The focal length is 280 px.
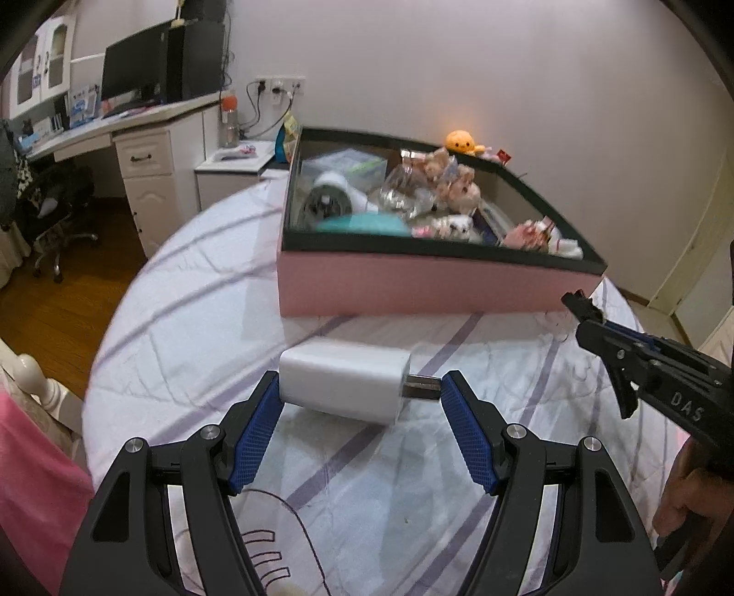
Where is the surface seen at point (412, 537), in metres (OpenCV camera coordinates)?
(0.023, 0.102, 0.089)

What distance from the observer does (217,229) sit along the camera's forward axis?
8.34 inches

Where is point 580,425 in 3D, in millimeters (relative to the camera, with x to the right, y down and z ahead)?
(153, 86, 138)

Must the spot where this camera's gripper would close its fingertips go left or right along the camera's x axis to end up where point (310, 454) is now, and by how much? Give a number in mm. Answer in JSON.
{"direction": "left", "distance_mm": 22}

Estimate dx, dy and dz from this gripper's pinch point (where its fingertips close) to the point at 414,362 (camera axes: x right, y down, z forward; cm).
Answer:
(3.1, 0.0, 2.7)

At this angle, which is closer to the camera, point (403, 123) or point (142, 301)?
point (142, 301)

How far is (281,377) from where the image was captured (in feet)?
0.35

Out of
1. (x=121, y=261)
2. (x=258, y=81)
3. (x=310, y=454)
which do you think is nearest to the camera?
(x=310, y=454)

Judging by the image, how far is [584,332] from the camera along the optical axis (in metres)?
0.14

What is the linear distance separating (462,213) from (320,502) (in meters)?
0.29

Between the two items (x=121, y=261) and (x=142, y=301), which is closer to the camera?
(x=142, y=301)

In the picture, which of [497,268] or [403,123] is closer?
[497,268]

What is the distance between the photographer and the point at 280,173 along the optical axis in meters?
1.03

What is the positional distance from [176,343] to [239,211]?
0.483 ft

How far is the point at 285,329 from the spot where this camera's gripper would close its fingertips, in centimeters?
5.3

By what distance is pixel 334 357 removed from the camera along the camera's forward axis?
0.10 meters

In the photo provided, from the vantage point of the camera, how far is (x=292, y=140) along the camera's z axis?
108.2cm

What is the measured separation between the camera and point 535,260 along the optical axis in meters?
0.17

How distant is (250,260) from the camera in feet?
0.63

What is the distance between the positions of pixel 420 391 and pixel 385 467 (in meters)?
0.04

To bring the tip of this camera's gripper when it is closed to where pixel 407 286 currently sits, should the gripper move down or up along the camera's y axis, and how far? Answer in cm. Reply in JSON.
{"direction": "up", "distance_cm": 4.4}

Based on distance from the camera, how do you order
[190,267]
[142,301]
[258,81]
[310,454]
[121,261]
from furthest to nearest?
[121,261] > [258,81] > [190,267] > [142,301] > [310,454]

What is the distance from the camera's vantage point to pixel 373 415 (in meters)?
0.10

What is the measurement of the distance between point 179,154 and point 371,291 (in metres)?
1.09

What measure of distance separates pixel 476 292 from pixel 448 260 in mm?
40

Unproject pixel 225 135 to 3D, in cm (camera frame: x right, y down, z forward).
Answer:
(-63.5, -78.3, 105.7)

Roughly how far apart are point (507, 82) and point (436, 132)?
481 millimetres
